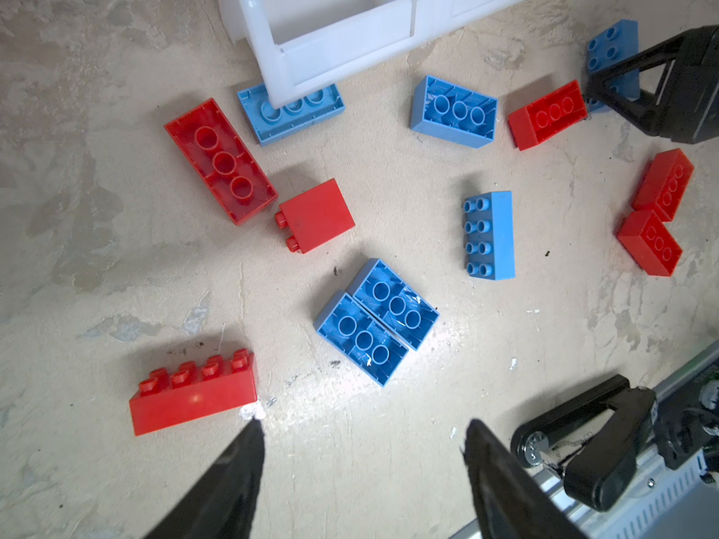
how far is the hand from the red lego at x=193, y=396 at the finger tips
In centimeters, please. Reply in plain English. Straight-line range from the fingertips to the red lego at x=193, y=396: 12.5 centimeters.
